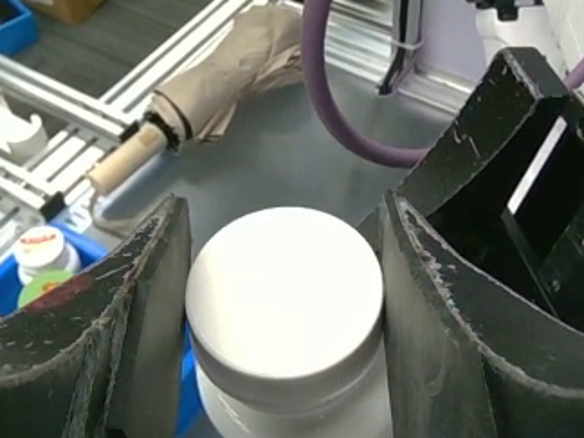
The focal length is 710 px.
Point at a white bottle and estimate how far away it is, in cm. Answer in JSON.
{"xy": [285, 287], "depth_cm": 13.2}
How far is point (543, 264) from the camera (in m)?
0.184
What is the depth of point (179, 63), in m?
0.910
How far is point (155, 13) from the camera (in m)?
2.279
